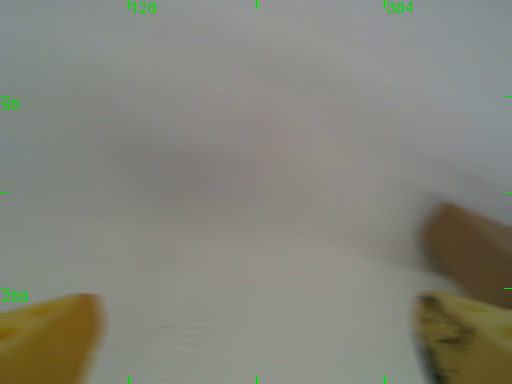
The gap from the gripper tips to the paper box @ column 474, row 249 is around 8.3 inches.
